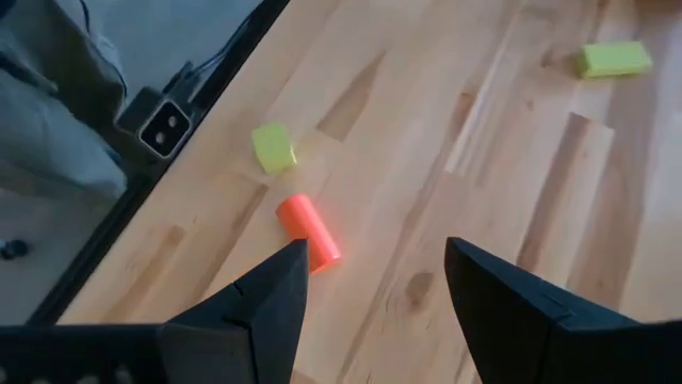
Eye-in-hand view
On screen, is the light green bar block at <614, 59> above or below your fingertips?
above

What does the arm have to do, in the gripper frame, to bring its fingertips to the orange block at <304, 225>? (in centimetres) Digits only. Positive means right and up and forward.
[-4.7, -7.0, +16.4]

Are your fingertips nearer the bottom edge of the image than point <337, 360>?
no

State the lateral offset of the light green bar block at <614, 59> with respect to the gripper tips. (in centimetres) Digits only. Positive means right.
+25.8

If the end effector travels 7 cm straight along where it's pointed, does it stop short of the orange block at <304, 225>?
yes

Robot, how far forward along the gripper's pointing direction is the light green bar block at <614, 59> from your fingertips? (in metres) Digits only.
0.277

